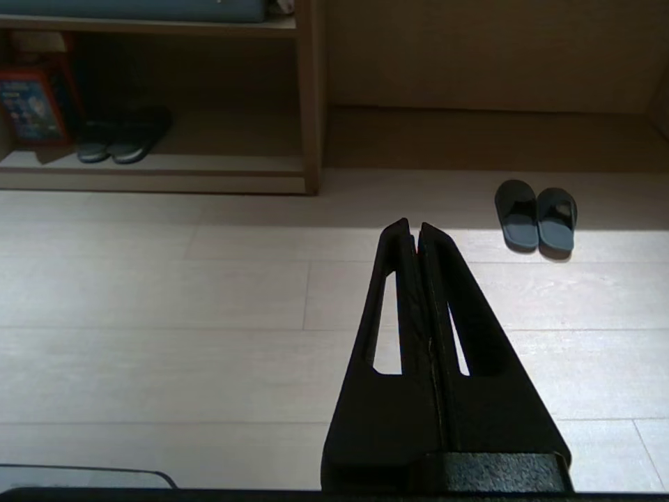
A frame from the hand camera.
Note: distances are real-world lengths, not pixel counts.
Input: So how far is the spot at (245, 477) from the spot at (580, 108)?
Output: 1.582 meters
Input: whats closer to the camera the spot at (267, 132) or the spot at (245, 477)
Output: The spot at (245, 477)
Input: Does the camera see the spot at (580, 108) from a shorter distance than the spot at (302, 186)?
Output: No
